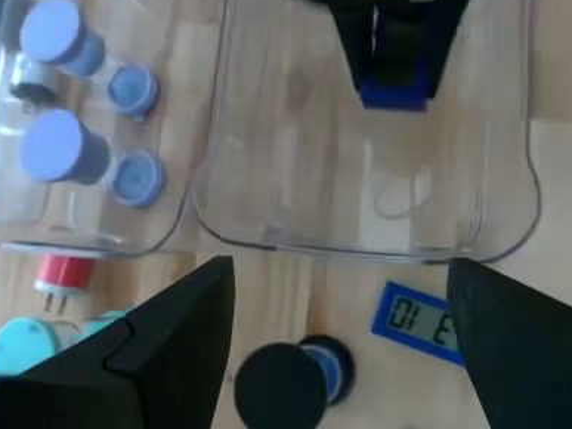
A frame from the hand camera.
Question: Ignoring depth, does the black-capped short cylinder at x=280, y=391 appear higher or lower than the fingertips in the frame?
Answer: lower

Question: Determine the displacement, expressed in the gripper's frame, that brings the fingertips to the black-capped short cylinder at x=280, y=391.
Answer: left by 1.7 cm / down by 10.7 cm / forward by 8.7 cm

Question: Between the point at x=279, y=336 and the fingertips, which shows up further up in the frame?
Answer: the fingertips

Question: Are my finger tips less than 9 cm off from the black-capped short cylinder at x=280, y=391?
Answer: no

